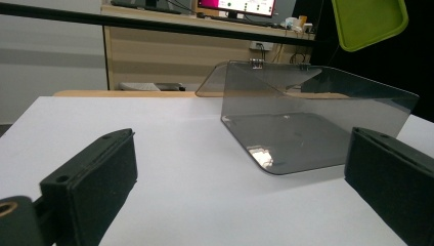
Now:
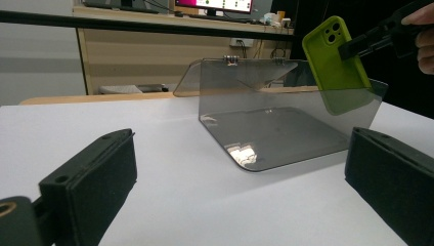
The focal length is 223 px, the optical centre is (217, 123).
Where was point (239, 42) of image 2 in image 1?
[258, 45]
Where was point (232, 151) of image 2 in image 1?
[255, 153]
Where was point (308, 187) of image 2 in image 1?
[330, 193]
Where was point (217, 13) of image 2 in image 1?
[238, 16]
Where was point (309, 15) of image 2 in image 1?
[333, 21]
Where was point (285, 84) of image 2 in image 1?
[304, 90]
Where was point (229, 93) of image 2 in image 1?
[255, 96]
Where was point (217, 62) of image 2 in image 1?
[243, 64]
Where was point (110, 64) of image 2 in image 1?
[131, 61]
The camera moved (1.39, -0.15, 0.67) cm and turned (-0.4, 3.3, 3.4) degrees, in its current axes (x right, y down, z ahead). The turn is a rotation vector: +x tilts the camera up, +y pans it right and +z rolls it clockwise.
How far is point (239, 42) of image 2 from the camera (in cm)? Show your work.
Same point in image 1: (258, 45)
Lens distortion: small
Corrected for the turn = (258, 45) rotated by (0.4, -3.3, -3.4) degrees = (240, 42)
Shift in x = 240 - 239 = 1 px, too small to triangulate
Depth by eye ~ 156.6 cm
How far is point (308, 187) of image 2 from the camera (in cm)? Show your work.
Same point in image 1: (330, 193)
Lens distortion: small
Corrected for the turn = (330, 193) rotated by (0.4, -3.3, -3.4) degrees = (318, 183)
Shift in x = 318 - 308 = 10 px
Pixels from centre = 318 - 217 = 101 px
Depth = (focal length * move right - pixels from centre * move ahead) / shift = (223 * 1.39 - 101 * 0.67) / 10 = (309.97 - 67.67) / 10 = 242.3 / 10 = 24.2 cm
